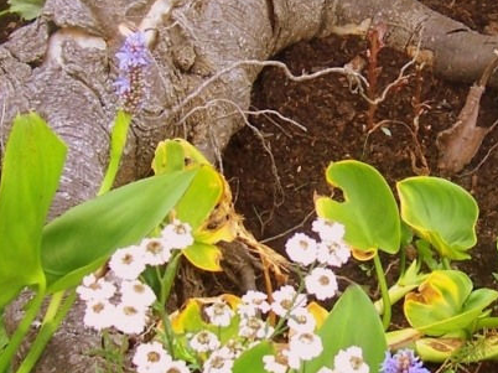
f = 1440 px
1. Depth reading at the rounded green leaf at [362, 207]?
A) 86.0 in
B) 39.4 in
B)
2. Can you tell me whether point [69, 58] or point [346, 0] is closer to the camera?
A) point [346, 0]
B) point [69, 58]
B)
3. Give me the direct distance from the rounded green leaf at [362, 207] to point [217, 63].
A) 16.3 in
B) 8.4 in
B)
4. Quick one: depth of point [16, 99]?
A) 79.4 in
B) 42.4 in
B)
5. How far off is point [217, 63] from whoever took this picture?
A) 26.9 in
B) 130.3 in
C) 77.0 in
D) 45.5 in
D)
